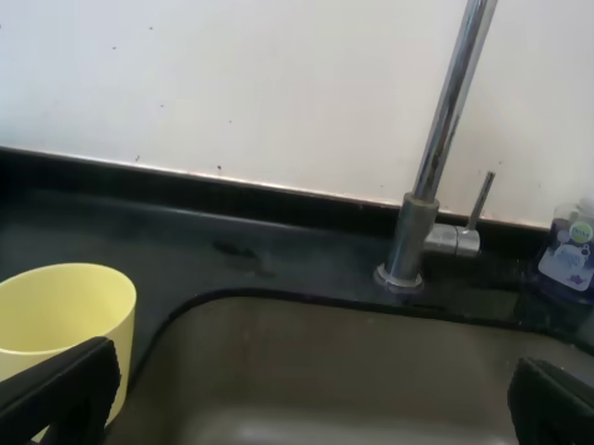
- 3D distance between the spot at (348, 354) and the spot at (135, 334): 7 inches
- 3D distance between the spot at (128, 340) and the spot at (480, 32): 14 inches
- 3D distance between the spot at (383, 220) and the spot at (173, 357): 11 inches
- the spot at (348, 354) observed depth: 14 inches
- lens-to-spot at (63, 140) distance: 19 inches
- sensor-to-spot at (173, 357) distance: 12 inches
